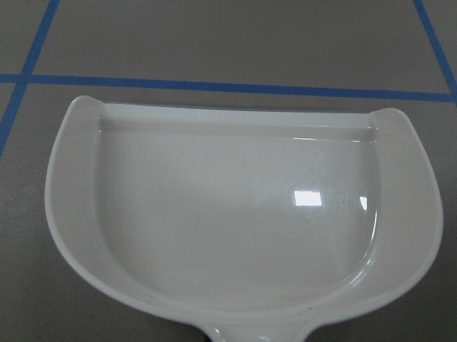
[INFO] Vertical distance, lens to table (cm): 23.1
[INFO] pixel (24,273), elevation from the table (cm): 0.0
